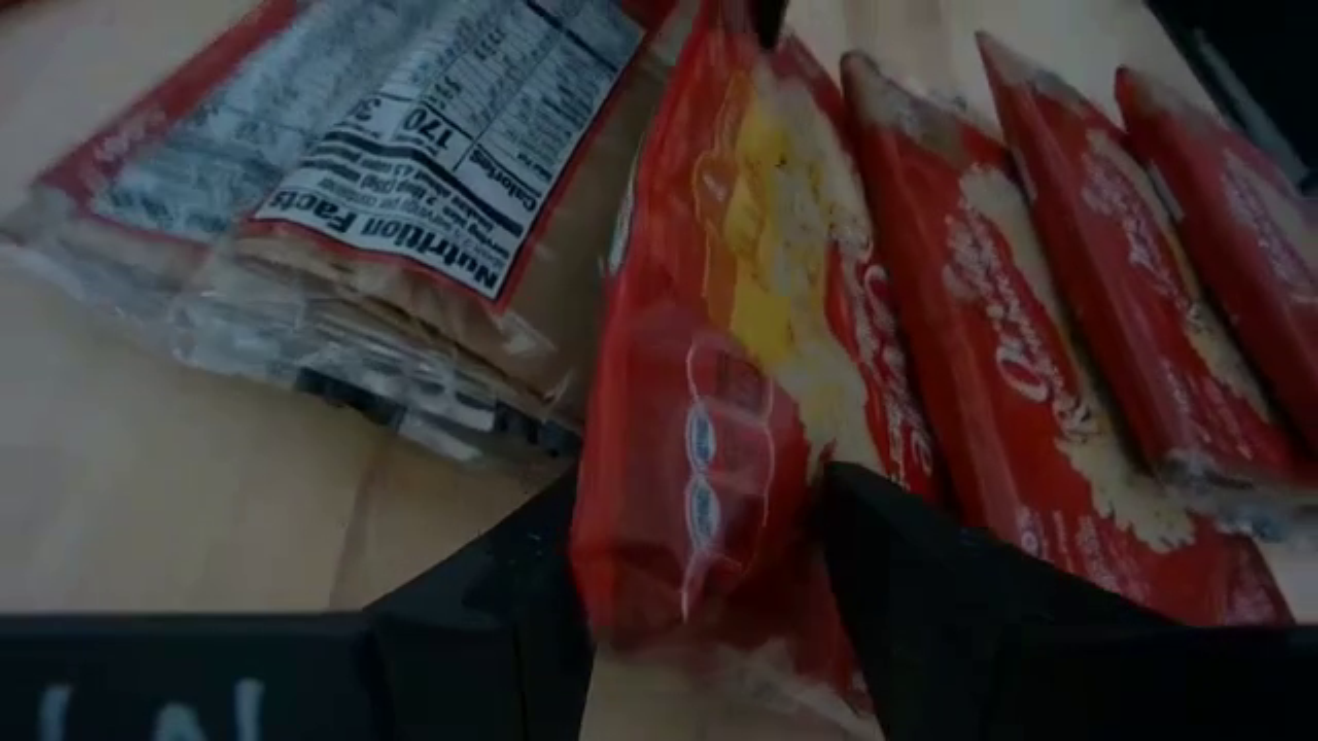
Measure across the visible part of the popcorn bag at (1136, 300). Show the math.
True size ≈ 17.6 cm
Edges: (991, 37), (1264, 533)
Size in the image = √((1264 − 991)² + (533 − 37)²) = 566 px
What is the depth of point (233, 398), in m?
0.128
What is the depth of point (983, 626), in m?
0.062
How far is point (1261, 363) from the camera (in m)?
0.192
